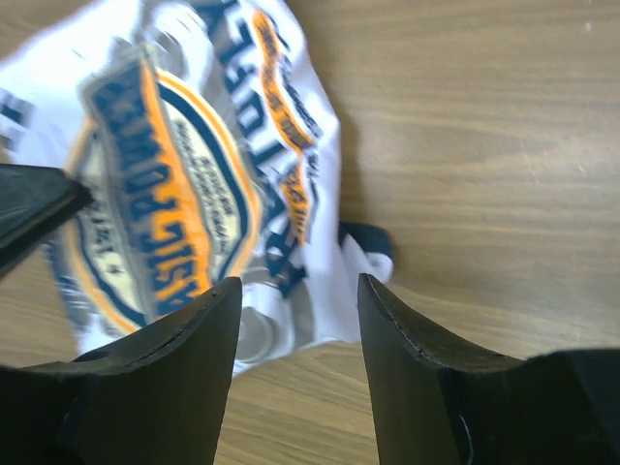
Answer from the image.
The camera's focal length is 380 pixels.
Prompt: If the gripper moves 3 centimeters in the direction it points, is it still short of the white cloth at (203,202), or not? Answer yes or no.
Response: yes

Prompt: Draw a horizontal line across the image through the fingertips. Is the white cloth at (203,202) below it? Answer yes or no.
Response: no

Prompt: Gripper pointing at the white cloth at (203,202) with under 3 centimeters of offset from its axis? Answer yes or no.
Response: no

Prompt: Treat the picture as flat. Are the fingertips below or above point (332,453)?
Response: above

